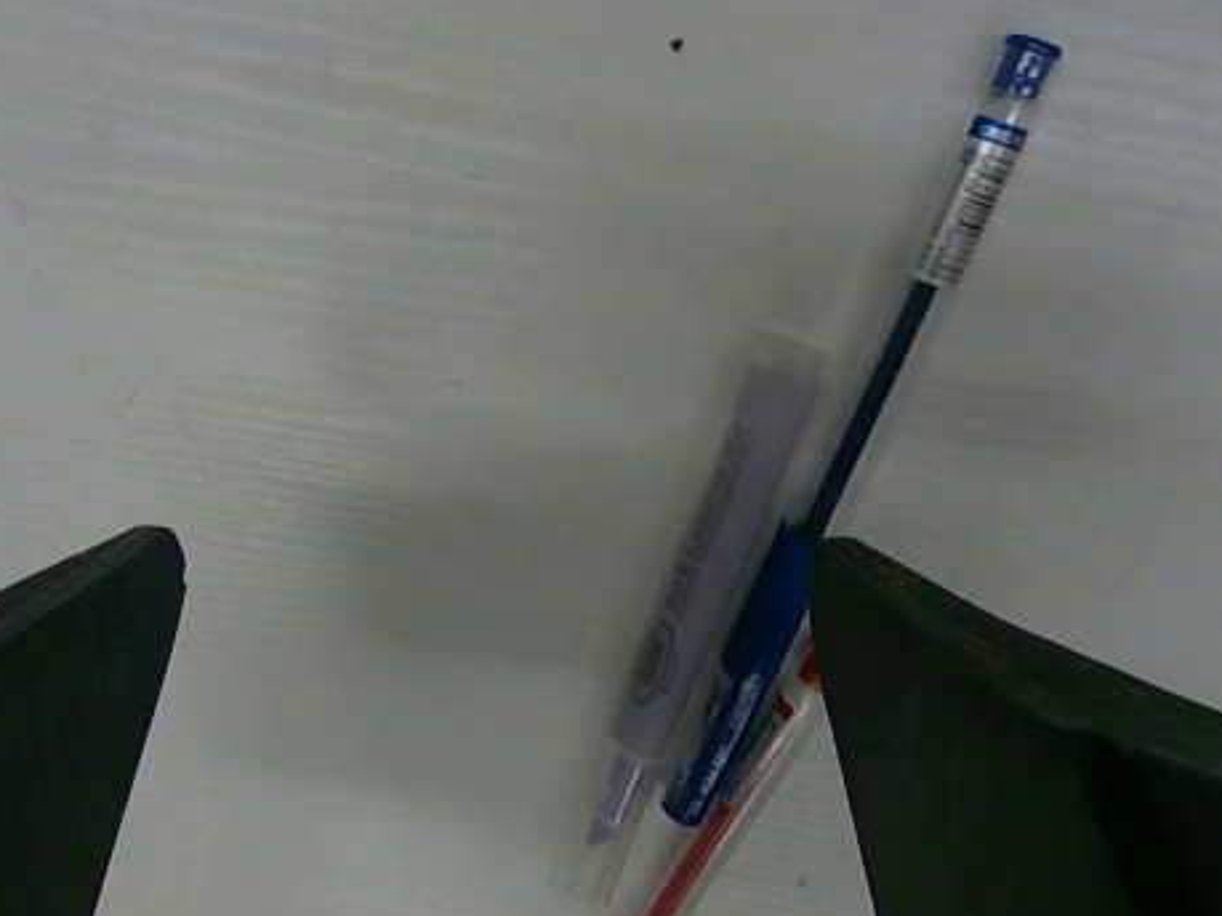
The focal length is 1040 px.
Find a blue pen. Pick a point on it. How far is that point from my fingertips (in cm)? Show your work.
Where the fingertips would meet: at (489, 552), depth ≈ 14.9 cm
Blue pen: at (778, 605), depth ≈ 18.1 cm
Ahead = object depth - fingertip depth = 18.1 - 14.9 = 3.2 cm
Right of the fingertips ≈ 4.9 cm
Down from the fingertips ≈ 1.3 cm
Distance = √(ahead² + right² + down²) = √(3.2² + 4.9² + 1.3²) = 6.0 cm
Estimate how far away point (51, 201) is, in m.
0.171
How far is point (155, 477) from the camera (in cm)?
18.8
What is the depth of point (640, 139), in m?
0.159
